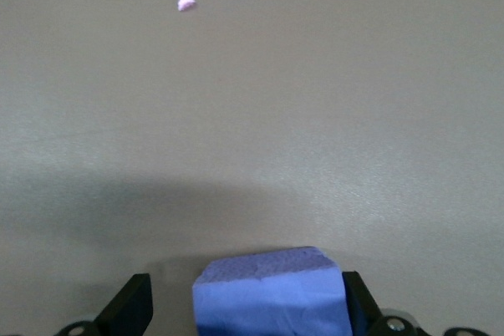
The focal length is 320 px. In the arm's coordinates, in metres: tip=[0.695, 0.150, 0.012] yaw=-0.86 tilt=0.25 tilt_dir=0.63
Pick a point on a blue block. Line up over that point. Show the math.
Blue block: at (275, 304)
Going straight down, the gripper lands at: (247, 277)
Error right in the image ≈ 0.012 m
Error up in the image ≈ 0.000 m
Image right, in the arm's axes = (cos(yaw), sin(yaw)) = (cos(-0.86), sin(-0.86)) = (0.652, -0.758)
Image up, in the arm's axes = (-sin(yaw), cos(yaw)) = (0.758, 0.652)
Move = error right × image right + error up × image up = 0.012 × (0.652, -0.758) + 0.000 × (0.758, 0.652) = (0.008, -0.009) m
New position = tip + move = (0.695, 0.150) + (0.008, -0.009) = (0.703, 0.141) m
Length of the move = √(0.008² + (-0.009)²) = 0.012 m
Lined up already (within 0.02 m)? 0.012 < 0.02, so yes
